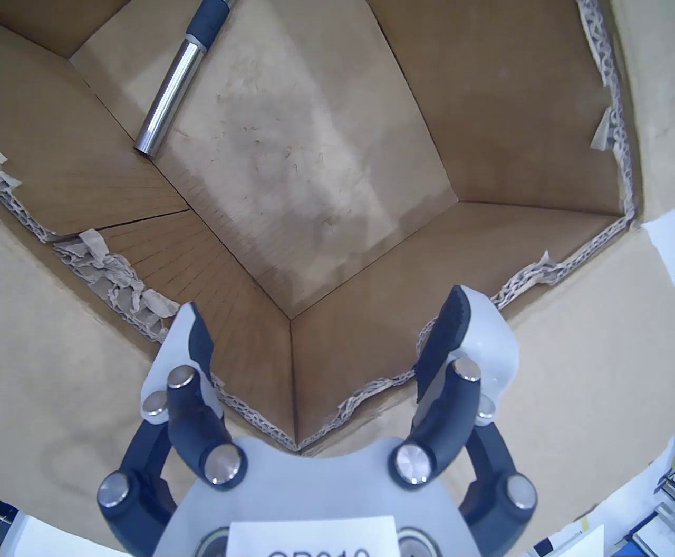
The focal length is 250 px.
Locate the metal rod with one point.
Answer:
(169,101)

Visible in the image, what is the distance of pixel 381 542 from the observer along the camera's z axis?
5.8 cm

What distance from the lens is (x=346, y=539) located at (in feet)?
0.196
